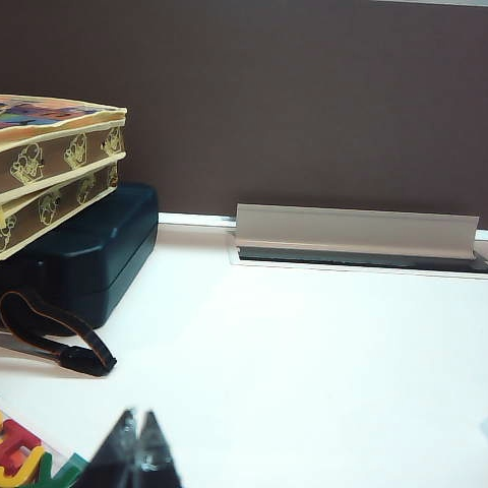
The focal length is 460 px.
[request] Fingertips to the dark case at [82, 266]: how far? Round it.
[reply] ~13 in
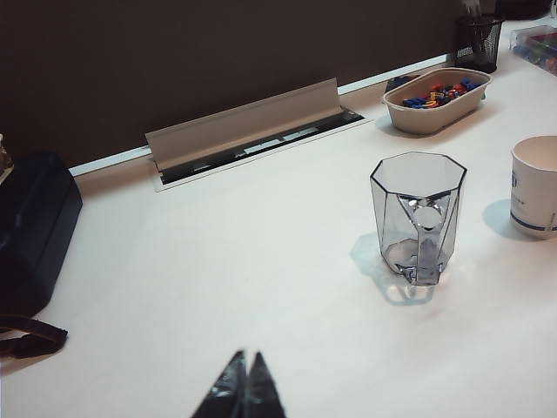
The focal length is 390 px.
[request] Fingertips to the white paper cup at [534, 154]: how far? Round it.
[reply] ~17 in
